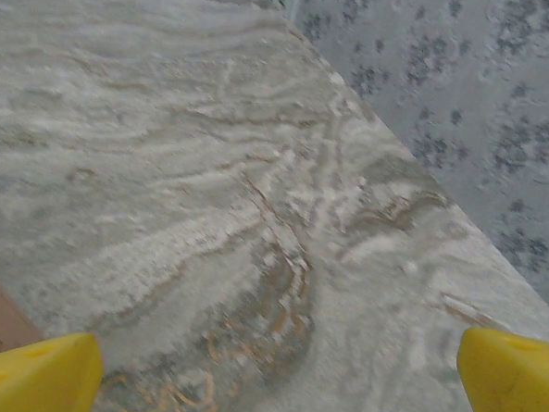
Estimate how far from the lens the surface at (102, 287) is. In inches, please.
6.8 in
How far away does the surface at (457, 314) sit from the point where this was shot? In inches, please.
7.7 in
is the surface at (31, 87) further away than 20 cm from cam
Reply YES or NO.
YES
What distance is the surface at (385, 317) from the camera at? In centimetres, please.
18.6 cm
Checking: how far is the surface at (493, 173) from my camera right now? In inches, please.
12.3 in
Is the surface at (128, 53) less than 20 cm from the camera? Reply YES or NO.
NO
